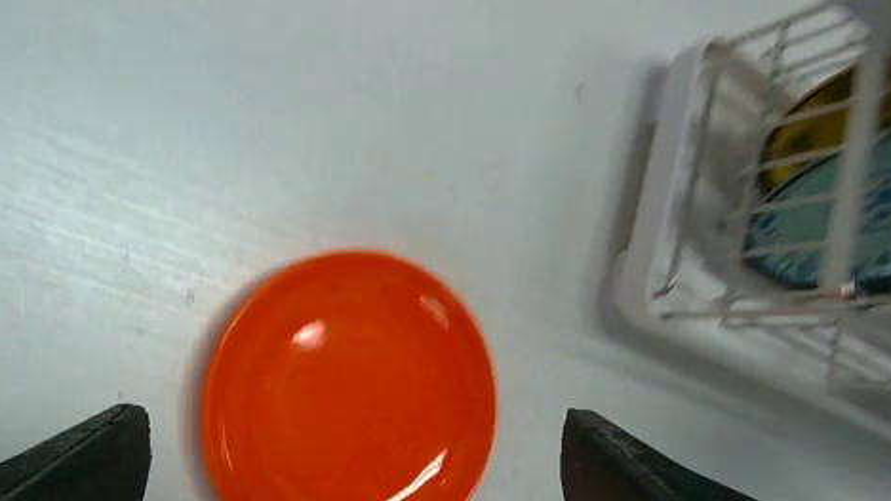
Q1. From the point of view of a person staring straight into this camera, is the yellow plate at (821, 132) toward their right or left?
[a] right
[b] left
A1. b

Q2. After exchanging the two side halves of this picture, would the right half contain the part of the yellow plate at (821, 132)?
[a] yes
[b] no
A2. b

